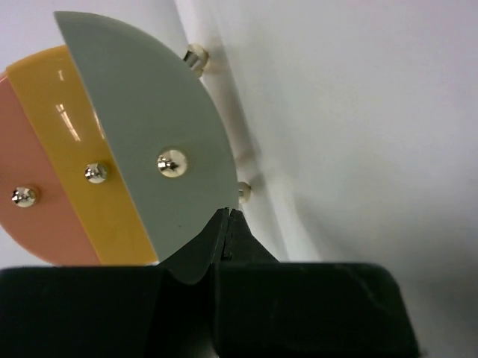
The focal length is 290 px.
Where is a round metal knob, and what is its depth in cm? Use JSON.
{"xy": [24, 197], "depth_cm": 27.9}
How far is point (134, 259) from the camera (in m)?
0.314
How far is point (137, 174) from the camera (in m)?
0.206
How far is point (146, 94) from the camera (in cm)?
19.7
